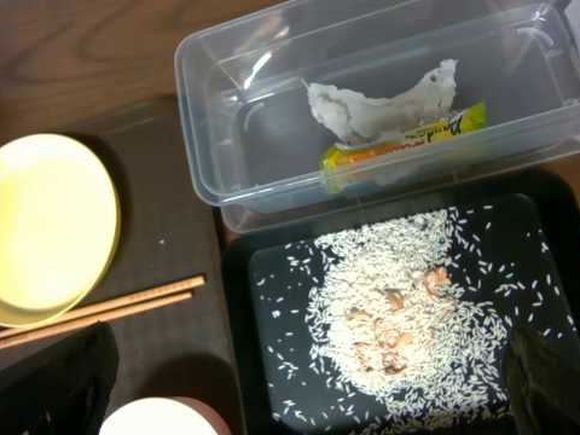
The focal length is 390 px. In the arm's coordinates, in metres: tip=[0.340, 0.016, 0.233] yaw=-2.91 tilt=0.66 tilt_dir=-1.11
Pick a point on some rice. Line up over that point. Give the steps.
Rice: pixel (405, 303)
Going straight down, the gripper lands at: (354, 318)
Error right in the image ≈ 0.041 m
Error up in the image ≈ 0.012 m
Image right, in the arm's axes = (cos(yaw), sin(yaw)) = (cos(-2.91), sin(-2.91)) = (-0.973, -0.230)
Image up, in the arm's axes = (-sin(yaw), cos(yaw)) = (0.230, -0.973)
Move = error right · image right + error up · image up = 0.041 · (-0.973, -0.230) + 0.012 · (0.230, -0.973) = (-0.037, -0.021) m
Goal = tip + move = (0.340, 0.016) + (-0.037, -0.021) = (0.303, -0.005) m
Length of the move = √((-0.037)² + (-0.021)²) = 0.043 m
Lined up before moving (within 0.02 m)? 0.043 ≥ 0.02, so no
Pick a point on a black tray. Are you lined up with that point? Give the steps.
Black tray: pixel (562, 255)
Going straight down, the gripper lands at: (354, 318)
Error right in the image ≈ 0.160 m
Error up in the image ≈ 0.050 m
Image right, in the arm's axes = (cos(yaw), sin(yaw)) = (cos(-2.91), sin(-2.91)) = (-0.973, -0.230)
Image up, in the arm's axes = (-sin(yaw), cos(yaw)) = (0.230, -0.973)
Move = error right · image right + error up · image up = 0.160 · (-0.973, -0.230) + 0.050 · (0.230, -0.973) = (-0.144, -0.085) m
Goal = tip + move = (0.340, 0.016) + (-0.144, -0.085) = (0.196, -0.069) m
Length of the move = √((-0.144)² + (-0.085)²) = 0.167 m
Lined up (within 0.02 m)? 0.167 ≥ 0.02, so no
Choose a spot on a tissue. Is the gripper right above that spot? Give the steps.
Tissue: pixel (381, 102)
Going straight down, the gripper lands at: (354, 318)
Error right in the image ≈ 0.027 m
Error up in the image ≈ 0.181 m
Image right, in the arm's axes = (cos(yaw), sin(yaw)) = (cos(-2.91), sin(-2.91)) = (-0.973, -0.230)
Image up, in the arm's axes = (-sin(yaw), cos(yaw)) = (0.230, -0.973)
Move = error right · image right + error up · image up = 0.027 · (-0.973, -0.230) + 0.181 · (0.230, -0.973) = (0.015, -0.182) m
Goal = tip + move = (0.340, 0.016) + (0.015, -0.182) = (0.355, -0.166) m
Length of the move = √(0.015² + (-0.182)²) = 0.183 m
Lined up (within 0.02 m)? 0.183 ≥ 0.02, so no
